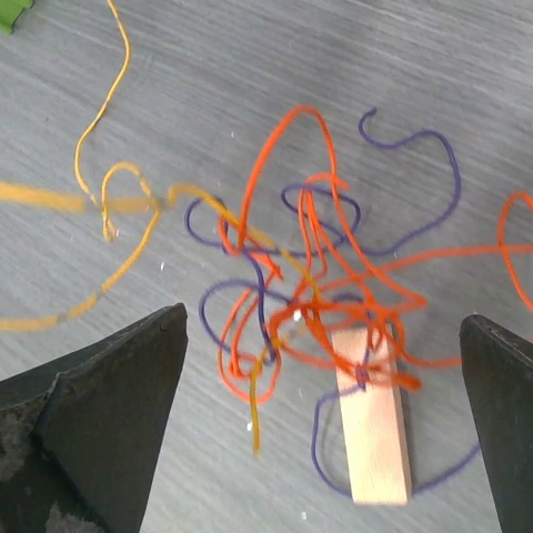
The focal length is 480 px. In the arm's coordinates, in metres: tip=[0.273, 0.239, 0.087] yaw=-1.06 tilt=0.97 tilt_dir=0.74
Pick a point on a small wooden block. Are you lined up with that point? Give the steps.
Small wooden block: at (371, 408)
Where the gripper would land if it went straight down: (374, 312)
Offset right in the image ≈ 0.001 m
Offset up in the image ≈ -0.041 m
Image right, in the arm's axes = (cos(yaw), sin(yaw)) = (cos(-1.06), sin(-1.06)) = (0.489, -0.872)
Image up, in the arm's axes = (-sin(yaw), cos(yaw)) = (0.872, 0.489)
Move = offset right × image right + offset up × image up = 0.001 × (0.489, -0.872) + (-0.041) × (0.872, 0.489) = (-0.035, -0.021) m
Goal = tip + move = (0.273, 0.239) + (-0.035, -0.021) = (0.238, 0.218) m
Distance to move = √((-0.035)² + (-0.021)²) = 0.041 m
Lined up (within 0.02 m)? 0.041 ≥ 0.02, so no
